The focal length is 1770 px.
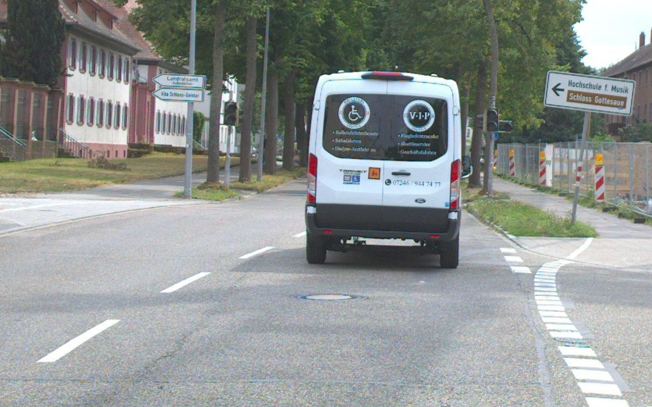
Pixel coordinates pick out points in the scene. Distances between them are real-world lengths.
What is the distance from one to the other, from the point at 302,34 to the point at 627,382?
63.9m

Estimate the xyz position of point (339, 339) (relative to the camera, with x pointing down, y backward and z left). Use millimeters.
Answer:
(1058, -13871, -106)

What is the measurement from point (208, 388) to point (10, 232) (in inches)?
713

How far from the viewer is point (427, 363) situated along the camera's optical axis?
12.6 meters

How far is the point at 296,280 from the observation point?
65.3 ft

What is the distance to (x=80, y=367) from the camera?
1207cm

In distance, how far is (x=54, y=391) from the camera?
10.8 metres

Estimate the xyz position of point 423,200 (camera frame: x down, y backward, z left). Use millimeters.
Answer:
(-36, -21682, -1203)

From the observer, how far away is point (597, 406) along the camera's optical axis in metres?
10.6

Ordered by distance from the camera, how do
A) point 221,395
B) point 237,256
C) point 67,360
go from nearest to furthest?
point 221,395, point 67,360, point 237,256

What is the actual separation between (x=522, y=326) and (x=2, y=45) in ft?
207

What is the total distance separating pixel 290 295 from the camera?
18.0 m

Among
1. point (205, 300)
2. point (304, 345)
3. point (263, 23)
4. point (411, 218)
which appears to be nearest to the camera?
point (304, 345)

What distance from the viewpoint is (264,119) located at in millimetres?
64724

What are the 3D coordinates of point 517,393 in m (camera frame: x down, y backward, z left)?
(1.19, -11.10, -1.20)

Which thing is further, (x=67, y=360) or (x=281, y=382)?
(x=67, y=360)

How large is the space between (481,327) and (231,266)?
768cm

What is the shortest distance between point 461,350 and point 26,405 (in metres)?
4.15

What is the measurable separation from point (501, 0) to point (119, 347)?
4844cm

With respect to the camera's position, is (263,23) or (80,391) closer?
(80,391)

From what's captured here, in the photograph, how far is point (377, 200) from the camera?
2173cm

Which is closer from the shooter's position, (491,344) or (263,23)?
(491,344)

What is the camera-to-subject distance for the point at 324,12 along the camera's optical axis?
247ft
